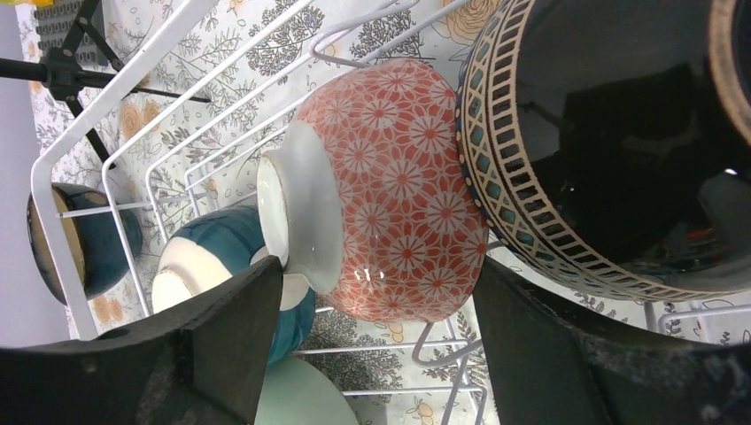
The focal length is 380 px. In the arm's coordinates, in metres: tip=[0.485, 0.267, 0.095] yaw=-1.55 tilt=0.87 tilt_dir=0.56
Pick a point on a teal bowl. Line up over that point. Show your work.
Teal bowl: at (214, 247)
Going straight down, the gripper lands at: (377, 263)
Offset right in the picture ~ -0.119 m
Offset up in the picture ~ -0.011 m (measured in the arm's xy plane; from this camera angle, the point appears above the landing spot)
Picture right, in the arm's axes = (cos(yaw), sin(yaw)) = (cos(-1.55), sin(-1.55)) = (0.021, -1.000)
Picture up, in the arm's axes = (-sin(yaw), cos(yaw)) = (1.000, 0.021)
Move = offset right * picture right + offset up * picture up = -0.119 * (0.021, -1.000) + (-0.011) * (1.000, 0.021) = (-0.013, 0.119) m
New position = tip + move = (0.485, 0.267) + (-0.013, 0.119) = (0.472, 0.386) m
Distance to move = sqrt((-0.013)**2 + 0.119**2) = 0.120 m
Lined up before the move (within 0.02 m)? 0.120 >= 0.02, so no
